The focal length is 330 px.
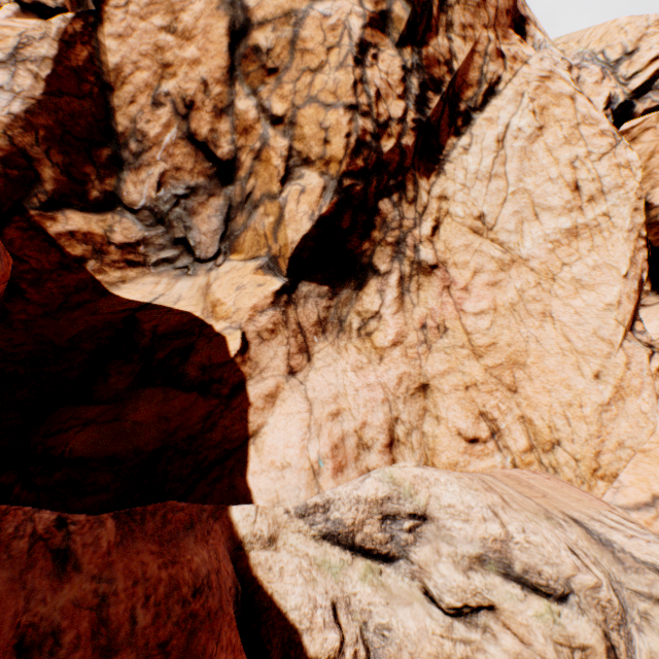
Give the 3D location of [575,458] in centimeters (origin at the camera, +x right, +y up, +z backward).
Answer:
(777, -409, -1042)

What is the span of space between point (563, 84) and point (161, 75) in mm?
16469

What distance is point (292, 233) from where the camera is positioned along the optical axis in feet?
35.8

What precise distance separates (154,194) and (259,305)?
22.4 feet

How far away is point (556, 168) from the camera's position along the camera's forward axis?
540 inches

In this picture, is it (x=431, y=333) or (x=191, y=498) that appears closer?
(x=191, y=498)

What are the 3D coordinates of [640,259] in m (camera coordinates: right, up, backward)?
(12.89, 2.88, -13.64)

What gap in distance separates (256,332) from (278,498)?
14.5ft

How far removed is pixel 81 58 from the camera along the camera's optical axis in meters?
11.6

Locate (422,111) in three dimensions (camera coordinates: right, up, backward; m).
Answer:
(3.35, 7.82, -11.83)

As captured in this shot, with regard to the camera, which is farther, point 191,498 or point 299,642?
point 191,498

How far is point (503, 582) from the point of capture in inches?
221

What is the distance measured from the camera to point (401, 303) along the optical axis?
11.6 metres

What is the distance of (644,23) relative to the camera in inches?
663

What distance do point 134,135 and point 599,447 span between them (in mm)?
19573

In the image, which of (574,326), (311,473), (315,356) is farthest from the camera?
(574,326)

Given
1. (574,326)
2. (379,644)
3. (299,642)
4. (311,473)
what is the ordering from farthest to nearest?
(574,326), (311,473), (379,644), (299,642)

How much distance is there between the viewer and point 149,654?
10.5ft

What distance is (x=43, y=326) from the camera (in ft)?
29.4

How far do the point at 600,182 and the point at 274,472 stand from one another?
55.5 ft

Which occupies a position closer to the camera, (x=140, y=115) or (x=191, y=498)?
(x=191, y=498)

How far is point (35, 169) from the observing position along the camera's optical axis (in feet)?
33.6

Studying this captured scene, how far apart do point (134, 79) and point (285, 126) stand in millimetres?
6268
